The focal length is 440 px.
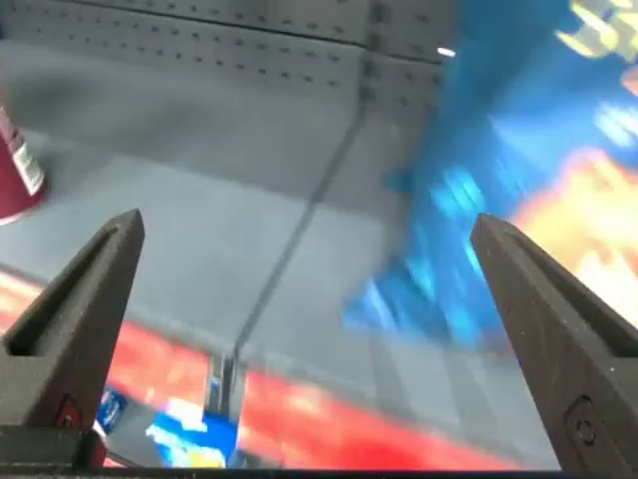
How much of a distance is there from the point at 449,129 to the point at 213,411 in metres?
0.200

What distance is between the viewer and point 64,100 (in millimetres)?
410

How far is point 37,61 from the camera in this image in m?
0.469

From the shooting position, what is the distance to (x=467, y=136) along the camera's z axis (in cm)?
21.6

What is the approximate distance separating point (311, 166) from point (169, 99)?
176 millimetres

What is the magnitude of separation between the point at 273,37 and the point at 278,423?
35.2 cm

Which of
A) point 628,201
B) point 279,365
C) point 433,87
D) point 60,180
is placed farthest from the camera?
point 433,87

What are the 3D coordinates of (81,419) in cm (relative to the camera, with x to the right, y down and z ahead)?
(-4.6, 3.5, 8.0)

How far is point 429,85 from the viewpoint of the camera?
41.4 cm

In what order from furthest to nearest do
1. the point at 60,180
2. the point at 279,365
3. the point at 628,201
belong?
the point at 60,180, the point at 279,365, the point at 628,201

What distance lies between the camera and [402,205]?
0.332 metres

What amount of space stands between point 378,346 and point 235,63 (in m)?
0.339

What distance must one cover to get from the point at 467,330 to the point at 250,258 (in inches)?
5.42

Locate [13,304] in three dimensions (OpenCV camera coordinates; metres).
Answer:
(-0.193, 0.041, 0.258)

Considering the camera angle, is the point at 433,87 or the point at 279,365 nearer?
the point at 279,365

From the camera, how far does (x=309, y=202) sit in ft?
1.071

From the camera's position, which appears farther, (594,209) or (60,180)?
(60,180)

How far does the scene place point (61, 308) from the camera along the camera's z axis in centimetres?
8.4

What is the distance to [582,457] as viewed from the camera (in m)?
0.084

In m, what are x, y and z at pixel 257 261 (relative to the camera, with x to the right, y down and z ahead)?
(-0.041, 0.015, 0.282)

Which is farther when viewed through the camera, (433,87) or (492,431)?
(433,87)

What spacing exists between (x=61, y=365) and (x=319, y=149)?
32.2cm

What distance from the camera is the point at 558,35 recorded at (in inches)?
8.48
